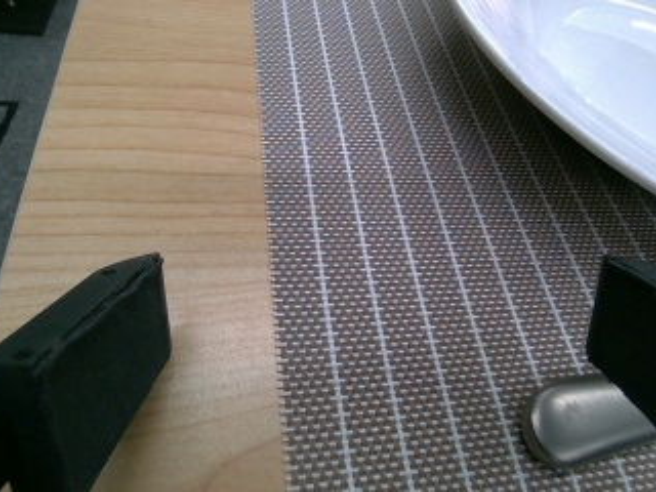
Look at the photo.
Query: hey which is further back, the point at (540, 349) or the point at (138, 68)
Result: The point at (138, 68).
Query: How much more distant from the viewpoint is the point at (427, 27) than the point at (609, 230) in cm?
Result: Approximately 4.5 centimeters.
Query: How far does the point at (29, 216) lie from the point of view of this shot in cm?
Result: Approximately 11.6 centimeters.
